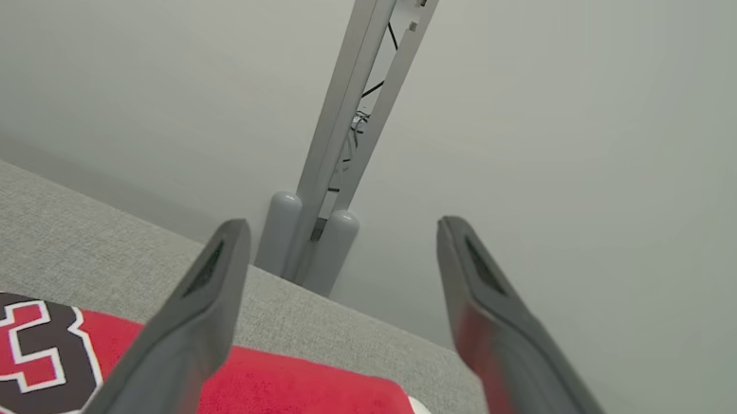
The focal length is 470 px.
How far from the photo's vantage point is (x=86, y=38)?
47.1 cm

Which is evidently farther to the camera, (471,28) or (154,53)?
(154,53)

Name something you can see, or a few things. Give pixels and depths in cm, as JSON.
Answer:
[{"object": "jersey", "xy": [13, 372], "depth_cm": 20.2}]

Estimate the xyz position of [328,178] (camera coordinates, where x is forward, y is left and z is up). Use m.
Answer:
(0.532, 0.046, 0.033)

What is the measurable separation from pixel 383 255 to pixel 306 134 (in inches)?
7.14

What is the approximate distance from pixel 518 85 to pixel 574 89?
4.7 cm

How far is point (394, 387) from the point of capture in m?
0.28

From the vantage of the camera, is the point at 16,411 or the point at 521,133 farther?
the point at 521,133

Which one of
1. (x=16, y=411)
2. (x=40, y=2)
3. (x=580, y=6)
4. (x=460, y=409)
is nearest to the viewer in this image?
(x=16, y=411)

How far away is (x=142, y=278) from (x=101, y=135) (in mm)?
357

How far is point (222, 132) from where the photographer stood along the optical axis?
513mm

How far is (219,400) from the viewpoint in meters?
0.24

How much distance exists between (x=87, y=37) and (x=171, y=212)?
0.775 feet

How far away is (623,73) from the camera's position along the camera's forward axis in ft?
1.33

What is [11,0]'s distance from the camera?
1.505 ft

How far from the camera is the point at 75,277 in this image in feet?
0.84

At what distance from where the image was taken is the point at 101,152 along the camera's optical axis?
562 millimetres

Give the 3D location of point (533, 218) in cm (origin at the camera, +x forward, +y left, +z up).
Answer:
(50.9, -17.1, -1.0)
